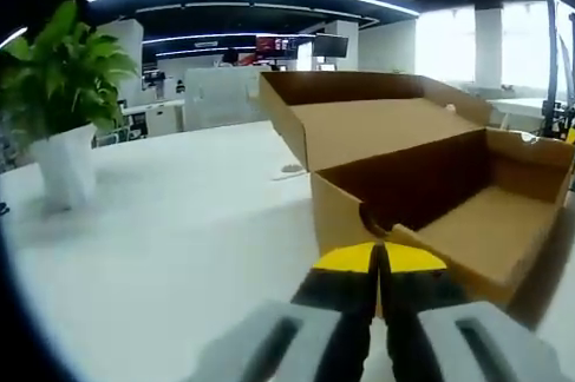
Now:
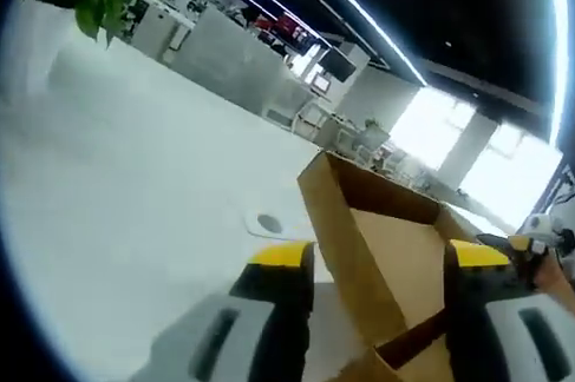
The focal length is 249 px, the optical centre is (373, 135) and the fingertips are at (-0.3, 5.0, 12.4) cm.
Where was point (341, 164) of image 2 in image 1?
[277, 76]
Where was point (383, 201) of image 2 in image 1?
[346, 93]
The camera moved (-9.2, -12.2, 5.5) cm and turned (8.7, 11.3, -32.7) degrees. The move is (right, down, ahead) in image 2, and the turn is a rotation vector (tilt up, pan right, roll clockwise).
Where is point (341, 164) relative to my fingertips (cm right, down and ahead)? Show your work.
In image 1: (277, 76)
Lens distortion: too large to triangulate
Depth ≈ 20.8 cm
Right of the camera = (x − centre x) × depth ÷ focal length = (341 − 373) × 20.8 ÷ 249 = -2.7 cm
Down from the camera = (y − centre y) × depth ÷ focal length = (164 − 135) × 20.8 ÷ 249 = 2.4 cm
From the fingertips = (right, down, depth) − fingertips = (-2.7, 2.4, 20.8) − (-0.3, 5.0, 12.4) = (-2.4, -2.6, 8.4) cm
Is that point where the fingertips would close? no
